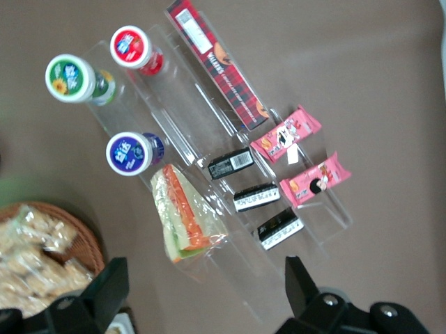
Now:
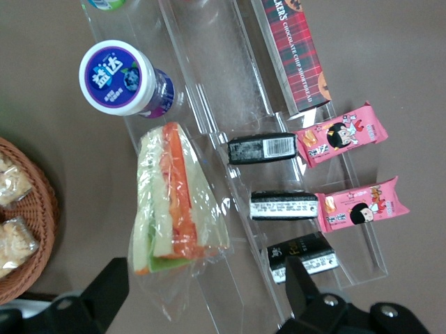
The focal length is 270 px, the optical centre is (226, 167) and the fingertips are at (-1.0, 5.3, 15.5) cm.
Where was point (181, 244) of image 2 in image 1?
[194, 238]
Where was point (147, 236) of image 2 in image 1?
[173, 240]
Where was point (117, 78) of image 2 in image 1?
[130, 154]
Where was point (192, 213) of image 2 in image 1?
[196, 219]
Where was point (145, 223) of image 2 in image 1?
[170, 233]
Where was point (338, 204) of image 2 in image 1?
[299, 183]
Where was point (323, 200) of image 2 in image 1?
[288, 184]
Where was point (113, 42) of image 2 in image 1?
[122, 134]
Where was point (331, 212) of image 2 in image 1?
[296, 190]
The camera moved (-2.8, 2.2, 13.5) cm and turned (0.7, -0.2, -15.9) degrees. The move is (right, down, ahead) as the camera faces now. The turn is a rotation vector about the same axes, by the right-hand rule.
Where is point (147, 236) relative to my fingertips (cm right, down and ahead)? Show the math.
In image 1: (173, 240)
Lens distortion: small
Corrected for the turn = (173, 240) rotated by (-0.7, 0.2, 15.9) degrees = (155, 226)
Parallax in y = 226 - 236 = -10 px
Pixels from centre = 226 - 167 = 59 px
Depth = (focal length * move down - pixels from centre * move ahead) / parallax = (270 * 2.2 - 59 * 13.5) / (-10) = (594 - 796.5) / (-10) = -202.5 / (-10) = 20.2 cm
Right of the camera = (x - centre x) * depth / focal length = (147 - 226) * 20.2 / 270 = -5.9 cm
Down from the camera = (y - centre y) * depth / focal length = (236 - 167) * 20.2 / 270 = 5.2 cm
From the fingertips = (right, down, depth) - fingertips = (-5.9, 5.2, 20.2) - (-1.0, 5.3, 15.5) = (-4.9, -0.1, 4.7) cm
Between the fingers? no
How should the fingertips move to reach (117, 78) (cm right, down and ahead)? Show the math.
In image 1: (130, 154)
Lens distortion: small
Corrected for the turn = (130, 154) rotated by (-0.7, 0.2, 15.9) degrees = (138, 132)
Parallax in y = 132 - 78 = 54 px
Pixels from centre = 132 - 167 = -35 px
Depth = (focal length * move down - pixels from centre * move ahead) / parallax = (270 * 2.2 - (-35) * 13.5) / 54 = (594 - (-472.5)) / 54 = 1066.5 / 54 = 19.8 cm
Right of the camera = (x - centre x) * depth / focal length = (117 - 226) * 19.8 / 270 = -8.0 cm
Down from the camera = (y - centre y) * depth / focal length = (78 - 167) * 19.8 / 270 = -6.5 cm
From the fingertips = (right, down, depth) - fingertips = (-8.0, -6.5, 19.8) - (-1.0, 5.3, 15.5) = (-7.0, -11.8, 4.3) cm
Between the fingers? no
